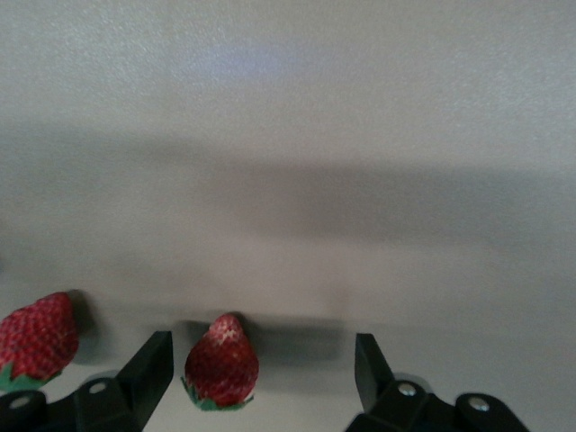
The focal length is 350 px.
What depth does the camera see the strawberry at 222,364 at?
14.1cm.
